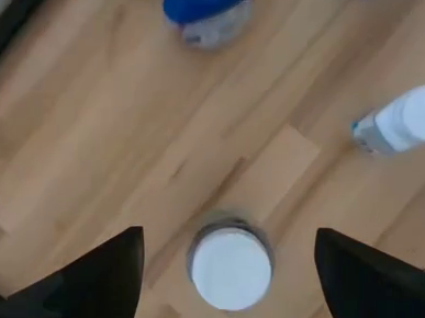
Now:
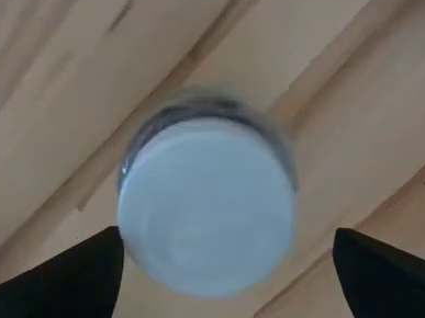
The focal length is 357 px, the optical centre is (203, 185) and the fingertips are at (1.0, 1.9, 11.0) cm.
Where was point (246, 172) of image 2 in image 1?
[249, 254]
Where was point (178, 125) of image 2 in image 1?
[215, 232]
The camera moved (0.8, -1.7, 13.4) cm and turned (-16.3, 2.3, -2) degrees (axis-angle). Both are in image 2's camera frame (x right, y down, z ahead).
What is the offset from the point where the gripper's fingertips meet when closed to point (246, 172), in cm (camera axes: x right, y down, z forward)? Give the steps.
Match in image 1: (249, 254)
Lens distortion: small, but there's too little parallax to triangulate reliably
Estimated depth: about 9.2 cm
Right of the camera = (x - centre x) * depth / focal length = (246 - 203) * 9.2 / 357 = 1.1 cm
Down from the camera = (y - centre y) * depth / focal length = (172 - 185) * 9.2 / 357 = -0.3 cm
From the fingertips = (right, down, depth) - fingertips = (1.1, -0.3, 9.2) - (1.0, 1.9, 11.0) = (0.1, -2.2, -1.8) cm
Would the fingertips close on that exact spot? no
